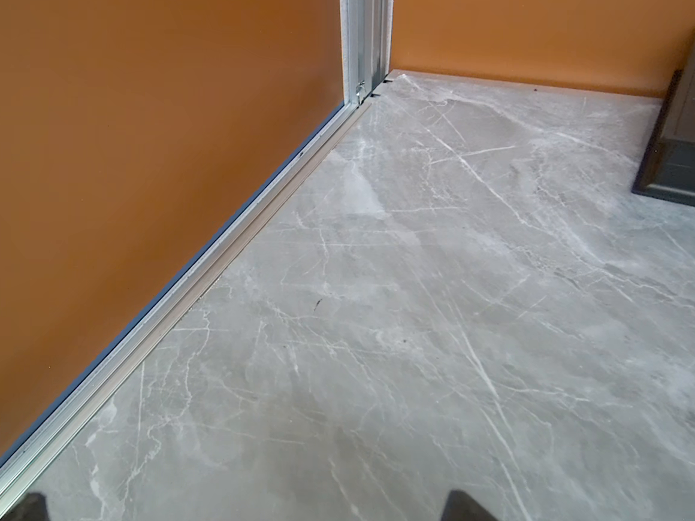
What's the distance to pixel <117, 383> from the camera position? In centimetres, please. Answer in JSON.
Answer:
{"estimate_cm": 23.3}
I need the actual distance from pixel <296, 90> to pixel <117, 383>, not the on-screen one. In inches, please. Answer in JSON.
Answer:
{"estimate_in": 12.5}
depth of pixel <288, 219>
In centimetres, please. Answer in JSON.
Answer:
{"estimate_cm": 32.8}
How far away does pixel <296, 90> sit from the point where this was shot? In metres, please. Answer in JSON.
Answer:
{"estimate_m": 0.422}
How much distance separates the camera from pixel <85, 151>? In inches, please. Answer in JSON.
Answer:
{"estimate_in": 9.4}
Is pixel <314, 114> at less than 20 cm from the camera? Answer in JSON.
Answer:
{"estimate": false}
